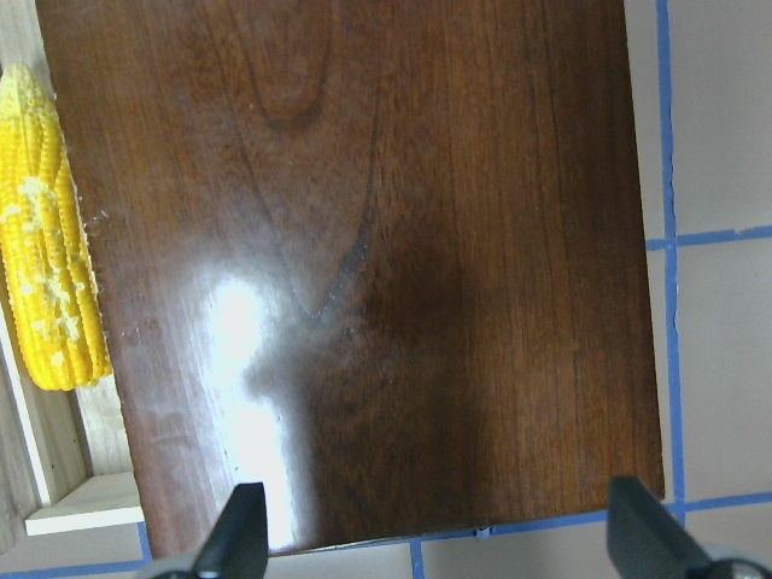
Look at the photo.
Would you say the corn at pixel [50, 276] is less than 20in from the gripper's fingertips? Reply YES or NO.
YES

